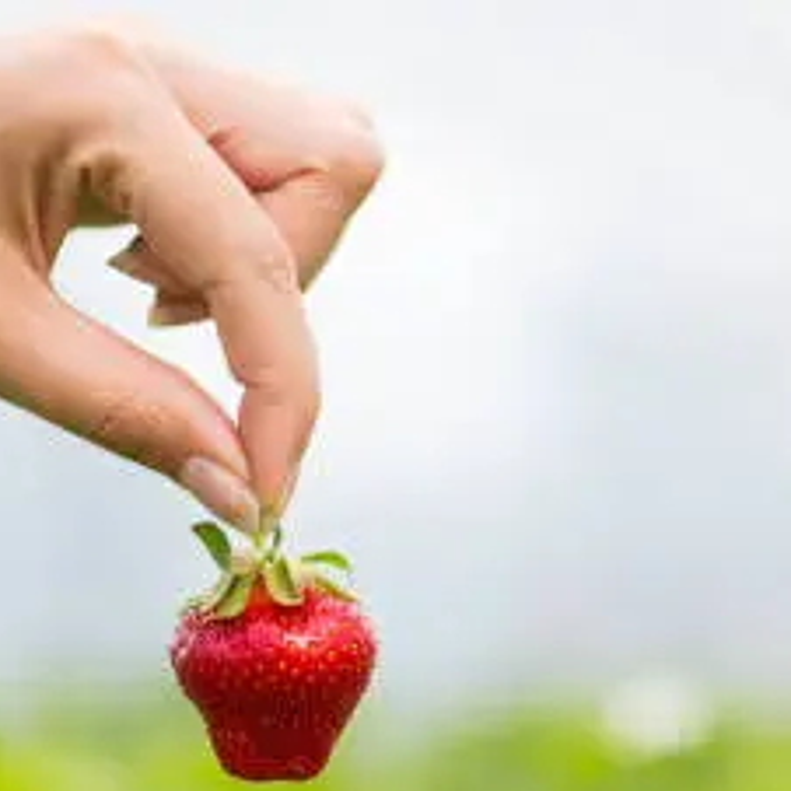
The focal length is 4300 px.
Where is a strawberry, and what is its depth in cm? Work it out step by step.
Position in the image: (274, 659)
Edges: (264, 533), (281, 778)
Size in the image = √((281 − 264)² + (778 − 533)²) = 246 px
Real size ≈ 4.0 cm
Depth = focal length × real size / size in the image = 4300 × 4.0 / 246 = 69.9 cm
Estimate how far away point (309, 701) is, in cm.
69.4
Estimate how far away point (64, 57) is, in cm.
62.0
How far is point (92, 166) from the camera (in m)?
0.63
